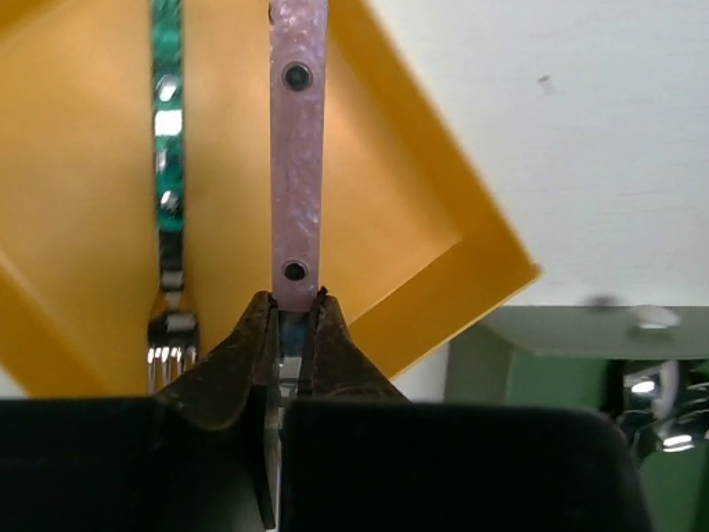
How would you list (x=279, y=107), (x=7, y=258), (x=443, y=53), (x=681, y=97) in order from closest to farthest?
(x=279, y=107) < (x=7, y=258) < (x=443, y=53) < (x=681, y=97)

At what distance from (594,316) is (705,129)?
4.83 inches

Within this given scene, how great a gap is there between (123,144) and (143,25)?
1.96 inches

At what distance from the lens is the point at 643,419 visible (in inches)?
12.63

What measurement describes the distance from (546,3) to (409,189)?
0.371 ft

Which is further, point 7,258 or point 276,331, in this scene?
point 7,258

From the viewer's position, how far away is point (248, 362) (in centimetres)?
9.5

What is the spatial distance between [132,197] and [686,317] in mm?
285

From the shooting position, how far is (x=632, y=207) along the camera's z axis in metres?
0.301

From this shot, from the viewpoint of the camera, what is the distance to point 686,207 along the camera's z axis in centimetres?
31.1

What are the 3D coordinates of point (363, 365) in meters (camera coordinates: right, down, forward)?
(0.001, 0.017, 0.095)

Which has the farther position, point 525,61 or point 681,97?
point 681,97

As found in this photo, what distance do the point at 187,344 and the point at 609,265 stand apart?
22.7 centimetres

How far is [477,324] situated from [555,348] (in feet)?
0.132

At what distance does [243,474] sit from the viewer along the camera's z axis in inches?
2.48

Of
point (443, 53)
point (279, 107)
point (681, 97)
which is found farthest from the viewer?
point (681, 97)

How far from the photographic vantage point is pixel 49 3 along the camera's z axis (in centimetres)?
20.2

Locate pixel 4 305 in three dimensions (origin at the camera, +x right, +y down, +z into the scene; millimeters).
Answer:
(-137, 16, 204)

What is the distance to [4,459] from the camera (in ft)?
0.102

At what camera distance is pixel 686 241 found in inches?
12.45

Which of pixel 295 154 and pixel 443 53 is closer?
pixel 295 154

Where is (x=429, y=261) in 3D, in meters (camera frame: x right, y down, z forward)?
(0.037, -0.003, 0.271)

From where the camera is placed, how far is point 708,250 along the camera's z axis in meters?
0.322
